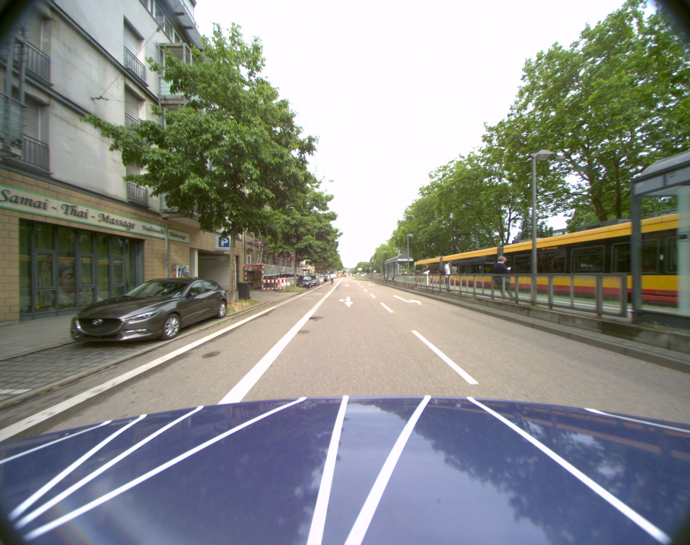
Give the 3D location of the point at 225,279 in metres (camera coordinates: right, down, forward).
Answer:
(-10.25, 0.34, 20.51)

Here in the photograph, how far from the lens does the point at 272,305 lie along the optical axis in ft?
43.8

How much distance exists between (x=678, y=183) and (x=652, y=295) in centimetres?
778

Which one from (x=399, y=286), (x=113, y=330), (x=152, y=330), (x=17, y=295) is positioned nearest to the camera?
(x=113, y=330)

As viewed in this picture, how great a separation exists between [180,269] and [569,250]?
19862 mm

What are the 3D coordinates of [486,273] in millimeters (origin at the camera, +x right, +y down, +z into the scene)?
(11346, -143, 19590)

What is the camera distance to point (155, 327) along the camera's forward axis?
537 centimetres

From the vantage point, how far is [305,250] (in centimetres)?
2313

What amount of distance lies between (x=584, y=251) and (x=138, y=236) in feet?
66.2

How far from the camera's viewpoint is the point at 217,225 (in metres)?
12.7

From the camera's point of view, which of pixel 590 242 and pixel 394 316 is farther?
pixel 590 242

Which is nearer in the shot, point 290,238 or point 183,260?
point 183,260

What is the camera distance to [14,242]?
6.60m

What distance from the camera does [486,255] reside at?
63.5 ft

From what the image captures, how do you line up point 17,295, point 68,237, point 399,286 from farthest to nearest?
point 399,286
point 68,237
point 17,295

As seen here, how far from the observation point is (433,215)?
43462 mm

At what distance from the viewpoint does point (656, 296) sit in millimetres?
8642

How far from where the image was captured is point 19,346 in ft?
17.8

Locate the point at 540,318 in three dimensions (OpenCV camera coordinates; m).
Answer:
(5.15, 1.13, 6.41)

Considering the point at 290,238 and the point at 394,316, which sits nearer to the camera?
the point at 394,316

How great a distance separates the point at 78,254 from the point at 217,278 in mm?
11664

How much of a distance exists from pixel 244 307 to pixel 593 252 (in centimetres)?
1621

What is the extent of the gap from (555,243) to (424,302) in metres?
7.62
